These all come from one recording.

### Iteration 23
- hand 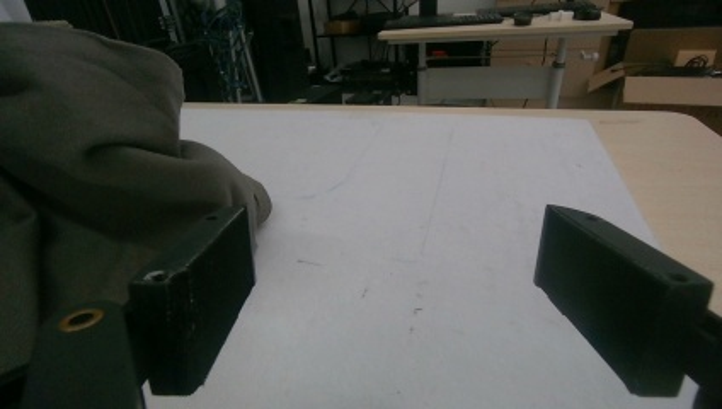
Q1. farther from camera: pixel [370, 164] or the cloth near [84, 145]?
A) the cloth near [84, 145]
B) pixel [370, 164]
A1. B)

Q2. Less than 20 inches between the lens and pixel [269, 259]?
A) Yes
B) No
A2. A)

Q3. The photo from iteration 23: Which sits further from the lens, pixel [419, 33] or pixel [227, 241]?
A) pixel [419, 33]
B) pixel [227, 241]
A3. A)


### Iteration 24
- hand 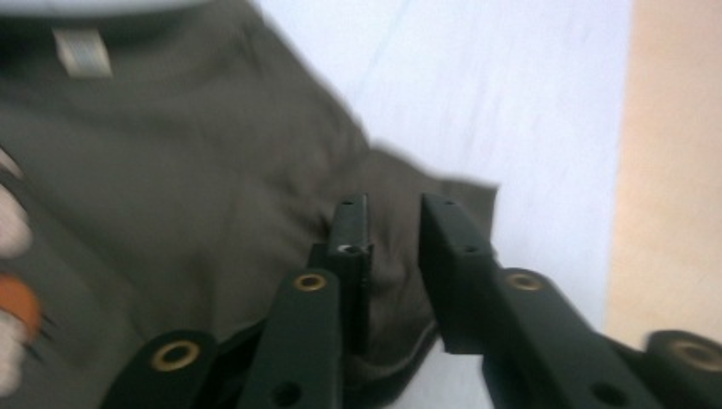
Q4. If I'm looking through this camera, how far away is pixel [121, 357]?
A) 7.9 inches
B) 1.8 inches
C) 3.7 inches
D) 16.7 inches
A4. C)

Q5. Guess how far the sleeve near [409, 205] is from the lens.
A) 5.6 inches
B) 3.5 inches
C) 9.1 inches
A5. A)

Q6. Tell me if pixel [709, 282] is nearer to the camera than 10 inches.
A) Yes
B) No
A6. A)

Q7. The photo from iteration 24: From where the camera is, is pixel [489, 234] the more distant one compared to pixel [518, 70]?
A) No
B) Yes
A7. A)

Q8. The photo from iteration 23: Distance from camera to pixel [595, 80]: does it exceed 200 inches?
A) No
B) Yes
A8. A)

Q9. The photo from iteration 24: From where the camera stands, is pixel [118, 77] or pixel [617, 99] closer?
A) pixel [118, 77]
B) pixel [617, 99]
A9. A)

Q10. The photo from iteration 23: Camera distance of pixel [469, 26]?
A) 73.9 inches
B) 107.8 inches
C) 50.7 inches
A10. C)

